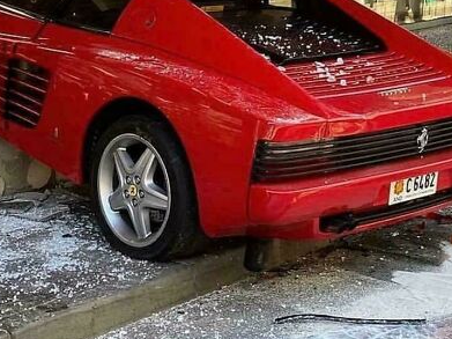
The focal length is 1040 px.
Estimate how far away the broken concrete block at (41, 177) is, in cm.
652.7
